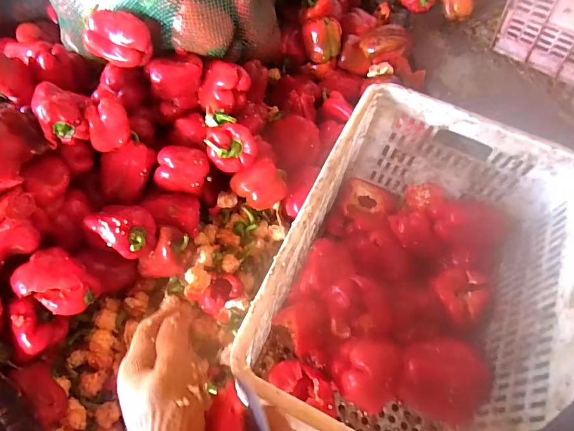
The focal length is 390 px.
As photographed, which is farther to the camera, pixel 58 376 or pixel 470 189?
pixel 470 189

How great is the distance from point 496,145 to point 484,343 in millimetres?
316

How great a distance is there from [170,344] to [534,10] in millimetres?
1097

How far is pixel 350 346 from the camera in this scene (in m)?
0.61

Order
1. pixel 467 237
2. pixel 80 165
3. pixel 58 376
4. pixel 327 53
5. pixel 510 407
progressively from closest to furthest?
pixel 510 407 → pixel 58 376 → pixel 80 165 → pixel 467 237 → pixel 327 53

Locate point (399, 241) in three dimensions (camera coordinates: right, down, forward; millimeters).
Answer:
(198, 47, 716)

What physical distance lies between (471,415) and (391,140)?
459 mm

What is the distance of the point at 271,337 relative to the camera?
699 millimetres

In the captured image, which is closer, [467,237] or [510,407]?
[510,407]

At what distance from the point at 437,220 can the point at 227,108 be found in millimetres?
449

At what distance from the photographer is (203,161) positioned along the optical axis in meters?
0.71

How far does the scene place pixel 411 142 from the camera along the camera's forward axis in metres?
0.72

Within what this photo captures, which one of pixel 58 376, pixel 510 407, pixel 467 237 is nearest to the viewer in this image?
pixel 510 407

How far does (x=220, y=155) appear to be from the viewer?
2.320 ft

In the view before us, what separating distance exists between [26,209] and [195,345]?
35.4 cm

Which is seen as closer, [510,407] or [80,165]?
[510,407]

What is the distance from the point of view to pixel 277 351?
69.3cm

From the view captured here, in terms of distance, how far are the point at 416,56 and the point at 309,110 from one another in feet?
1.29

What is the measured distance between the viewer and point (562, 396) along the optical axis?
1.472 ft

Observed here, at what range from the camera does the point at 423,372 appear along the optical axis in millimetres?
582

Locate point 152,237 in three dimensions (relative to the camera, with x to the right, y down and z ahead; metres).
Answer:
(-0.232, 0.038, 0.665)

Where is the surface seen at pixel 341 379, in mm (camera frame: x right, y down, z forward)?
(81, 243, 594)

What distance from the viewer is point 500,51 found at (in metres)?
1.09
